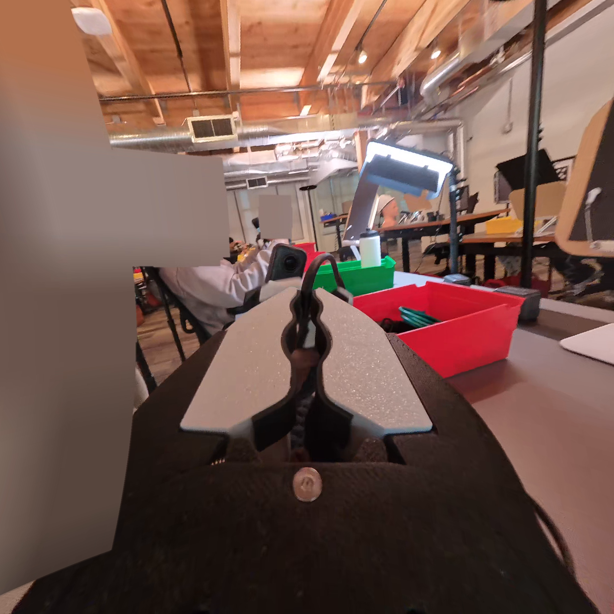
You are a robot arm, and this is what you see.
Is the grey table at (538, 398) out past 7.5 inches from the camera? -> Yes.
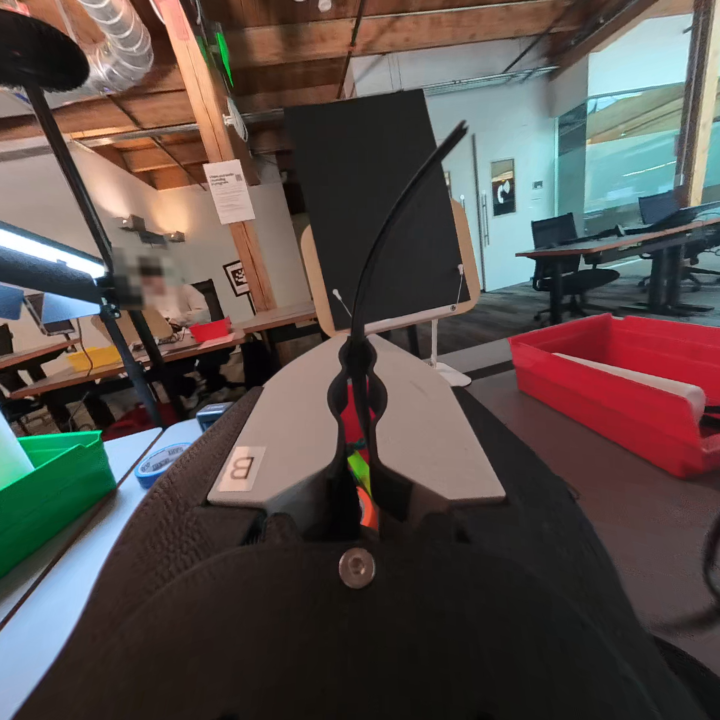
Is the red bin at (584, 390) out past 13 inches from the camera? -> Yes.
